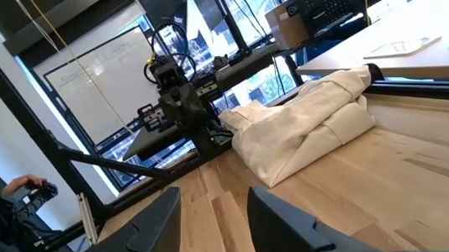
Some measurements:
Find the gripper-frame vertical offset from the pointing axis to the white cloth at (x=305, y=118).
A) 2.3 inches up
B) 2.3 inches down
B

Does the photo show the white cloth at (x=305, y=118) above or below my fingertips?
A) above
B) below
A

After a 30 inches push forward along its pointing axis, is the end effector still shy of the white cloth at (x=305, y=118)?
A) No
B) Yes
A

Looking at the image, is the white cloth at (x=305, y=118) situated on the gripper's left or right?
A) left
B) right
B

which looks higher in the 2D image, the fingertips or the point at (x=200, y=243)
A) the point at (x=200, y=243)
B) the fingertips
B

